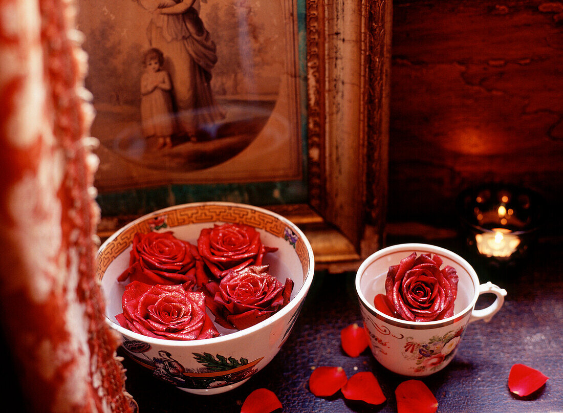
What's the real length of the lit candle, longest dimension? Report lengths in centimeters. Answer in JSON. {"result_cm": 3.6}
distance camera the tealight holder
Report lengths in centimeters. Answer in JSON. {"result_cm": 58.7}
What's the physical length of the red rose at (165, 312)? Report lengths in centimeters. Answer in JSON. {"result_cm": 6.3}
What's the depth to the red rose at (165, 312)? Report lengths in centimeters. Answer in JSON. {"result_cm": 42.2}
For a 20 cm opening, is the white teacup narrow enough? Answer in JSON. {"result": true}
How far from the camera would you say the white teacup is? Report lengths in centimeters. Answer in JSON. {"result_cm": 43.2}
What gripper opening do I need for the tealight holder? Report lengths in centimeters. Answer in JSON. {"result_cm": 7.2}
